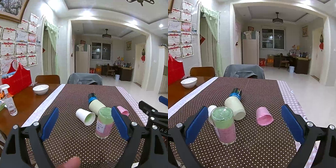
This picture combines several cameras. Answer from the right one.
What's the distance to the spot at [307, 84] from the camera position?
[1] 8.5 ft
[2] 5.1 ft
[1]
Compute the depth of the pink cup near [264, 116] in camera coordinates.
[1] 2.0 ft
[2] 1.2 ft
[2]
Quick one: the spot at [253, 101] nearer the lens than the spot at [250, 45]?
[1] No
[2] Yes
[2]
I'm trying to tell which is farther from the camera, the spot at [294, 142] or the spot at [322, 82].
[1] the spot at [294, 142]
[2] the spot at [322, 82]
[2]
